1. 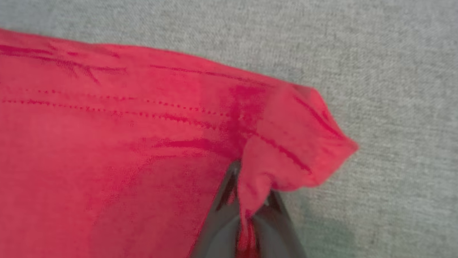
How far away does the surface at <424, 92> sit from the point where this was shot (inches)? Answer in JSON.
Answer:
{"answer_in": 4.0}
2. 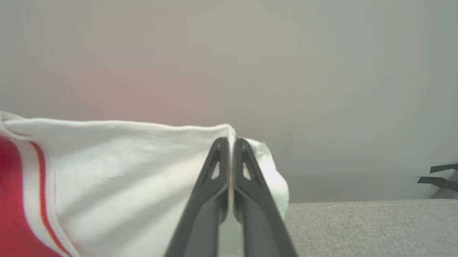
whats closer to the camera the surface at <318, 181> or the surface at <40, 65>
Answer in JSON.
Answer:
{"answer": "surface at <40, 65>"}
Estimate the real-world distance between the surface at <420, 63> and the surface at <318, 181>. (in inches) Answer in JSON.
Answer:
{"answer_in": 10.0}
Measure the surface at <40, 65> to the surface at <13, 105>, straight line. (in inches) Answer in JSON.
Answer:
{"answer_in": 3.9}
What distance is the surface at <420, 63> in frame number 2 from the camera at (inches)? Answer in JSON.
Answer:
{"answer_in": 13.2}
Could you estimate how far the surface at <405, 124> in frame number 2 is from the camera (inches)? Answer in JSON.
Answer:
{"answer_in": 16.0}
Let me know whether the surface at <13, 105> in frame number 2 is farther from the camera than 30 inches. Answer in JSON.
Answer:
{"answer": false}
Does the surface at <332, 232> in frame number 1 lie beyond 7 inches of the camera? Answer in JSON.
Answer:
{"answer": false}
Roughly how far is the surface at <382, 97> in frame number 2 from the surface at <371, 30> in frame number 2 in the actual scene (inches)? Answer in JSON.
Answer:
{"answer_in": 4.2}
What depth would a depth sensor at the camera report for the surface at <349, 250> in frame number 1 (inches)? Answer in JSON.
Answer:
{"answer_in": 3.5}
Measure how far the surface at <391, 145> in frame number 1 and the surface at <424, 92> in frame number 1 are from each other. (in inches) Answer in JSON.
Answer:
{"answer_in": 1.0}
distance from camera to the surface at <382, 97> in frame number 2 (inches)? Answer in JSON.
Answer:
{"answer_in": 14.6}
